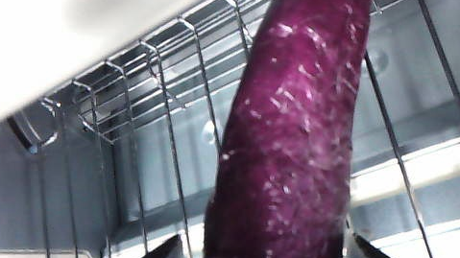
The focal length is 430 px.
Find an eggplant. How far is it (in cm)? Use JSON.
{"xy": [285, 174], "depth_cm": 10.5}
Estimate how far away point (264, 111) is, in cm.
10.9
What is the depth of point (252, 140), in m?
0.108
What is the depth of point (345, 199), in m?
0.114
